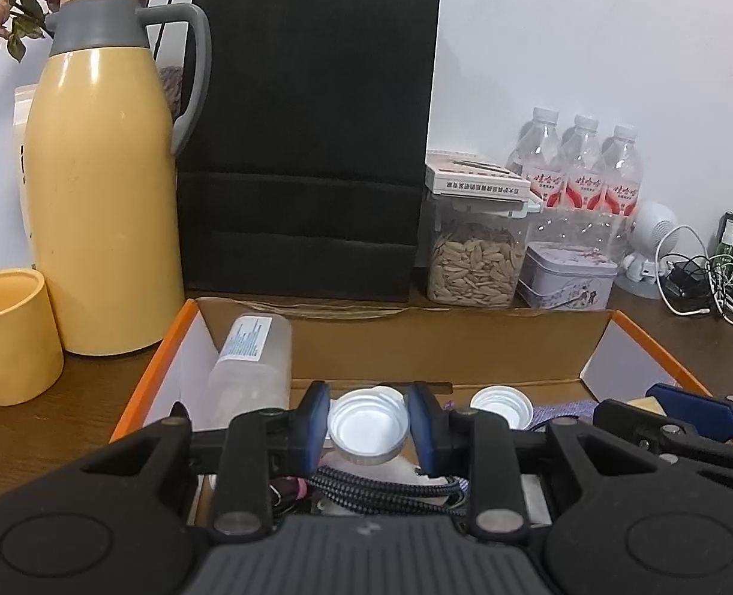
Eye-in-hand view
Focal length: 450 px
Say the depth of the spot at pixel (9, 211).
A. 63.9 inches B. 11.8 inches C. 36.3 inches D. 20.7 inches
D. 20.7 inches

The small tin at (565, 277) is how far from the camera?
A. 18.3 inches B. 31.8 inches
A. 18.3 inches

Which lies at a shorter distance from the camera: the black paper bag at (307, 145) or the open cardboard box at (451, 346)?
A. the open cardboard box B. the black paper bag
A. the open cardboard box

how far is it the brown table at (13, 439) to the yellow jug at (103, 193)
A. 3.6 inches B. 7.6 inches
B. 7.6 inches

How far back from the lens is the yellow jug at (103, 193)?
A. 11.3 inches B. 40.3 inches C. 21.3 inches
A. 11.3 inches

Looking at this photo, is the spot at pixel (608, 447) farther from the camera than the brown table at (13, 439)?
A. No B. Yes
A. No

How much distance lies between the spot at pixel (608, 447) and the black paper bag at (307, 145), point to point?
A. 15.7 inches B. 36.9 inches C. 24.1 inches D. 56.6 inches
A. 15.7 inches

